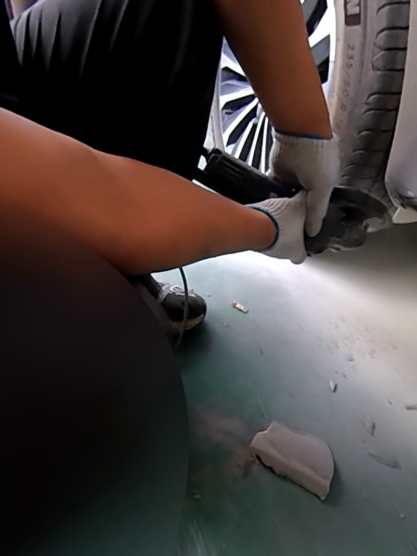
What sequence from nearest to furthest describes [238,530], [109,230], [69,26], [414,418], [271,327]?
[109,230] < [69,26] < [238,530] < [414,418] < [271,327]

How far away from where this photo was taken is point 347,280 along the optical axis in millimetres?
768

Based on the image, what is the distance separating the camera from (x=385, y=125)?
0.520 meters

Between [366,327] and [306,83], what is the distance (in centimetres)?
43.5

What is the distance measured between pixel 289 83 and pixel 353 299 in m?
0.458

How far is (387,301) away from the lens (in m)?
0.721

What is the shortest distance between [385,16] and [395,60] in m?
0.054

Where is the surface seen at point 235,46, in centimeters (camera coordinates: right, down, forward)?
(3.0, -25.4, 39.5)

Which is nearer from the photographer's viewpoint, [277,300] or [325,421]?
[325,421]

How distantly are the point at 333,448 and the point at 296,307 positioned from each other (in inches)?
11.18

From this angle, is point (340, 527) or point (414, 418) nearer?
point (340, 527)

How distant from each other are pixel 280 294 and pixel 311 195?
29.3cm

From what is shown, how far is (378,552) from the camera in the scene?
0.390 meters

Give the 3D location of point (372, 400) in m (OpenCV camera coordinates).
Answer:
(0.245, 0.184, 0.542)

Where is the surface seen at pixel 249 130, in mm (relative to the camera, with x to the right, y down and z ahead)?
(98, -353, 864)

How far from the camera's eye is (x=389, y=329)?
0.659 meters

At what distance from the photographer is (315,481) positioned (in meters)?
0.433

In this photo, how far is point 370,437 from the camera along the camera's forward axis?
494 mm

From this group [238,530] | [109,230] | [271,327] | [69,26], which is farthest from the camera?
[271,327]

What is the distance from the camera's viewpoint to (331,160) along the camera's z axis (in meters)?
0.456

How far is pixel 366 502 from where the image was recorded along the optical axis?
430 mm

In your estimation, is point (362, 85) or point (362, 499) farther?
point (362, 85)
